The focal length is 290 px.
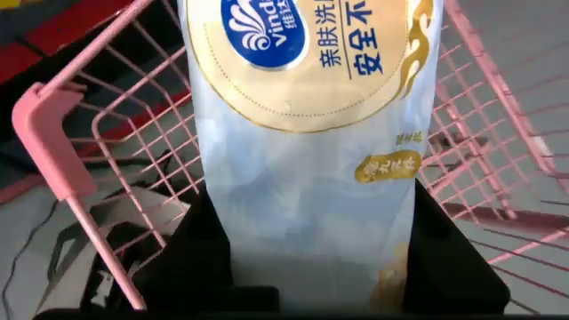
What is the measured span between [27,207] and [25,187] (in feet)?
0.26

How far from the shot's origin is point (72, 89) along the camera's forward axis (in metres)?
0.23

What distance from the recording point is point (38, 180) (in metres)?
0.96

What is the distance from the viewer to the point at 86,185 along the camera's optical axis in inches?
9.42

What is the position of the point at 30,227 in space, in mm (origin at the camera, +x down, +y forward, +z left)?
(222, 1002, 856)

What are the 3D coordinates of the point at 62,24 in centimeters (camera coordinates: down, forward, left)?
(-22.3, 47.0, 35.2)

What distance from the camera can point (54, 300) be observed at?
0.83 m

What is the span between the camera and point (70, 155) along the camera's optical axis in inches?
9.43

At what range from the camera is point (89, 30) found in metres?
0.48

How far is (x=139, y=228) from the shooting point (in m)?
0.81

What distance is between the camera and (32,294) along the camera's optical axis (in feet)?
3.28

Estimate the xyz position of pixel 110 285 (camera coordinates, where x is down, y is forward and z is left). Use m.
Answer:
(0.357, 0.843, 0.491)

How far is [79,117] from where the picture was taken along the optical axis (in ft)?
2.87

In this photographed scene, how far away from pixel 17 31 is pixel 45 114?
38.1 centimetres

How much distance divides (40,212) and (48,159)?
1019mm
